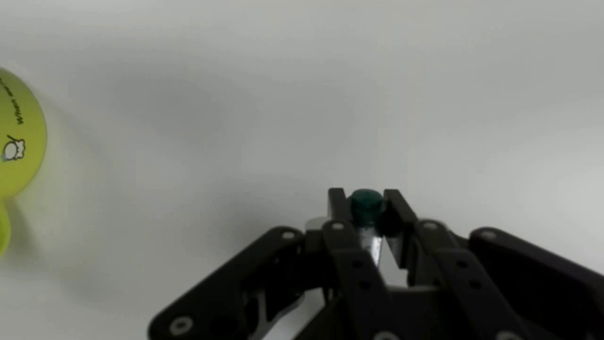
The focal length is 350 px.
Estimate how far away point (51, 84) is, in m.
0.199
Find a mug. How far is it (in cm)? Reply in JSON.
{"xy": [21, 117], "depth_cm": 18.5}
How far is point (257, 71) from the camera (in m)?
0.200
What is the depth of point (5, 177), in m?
0.182
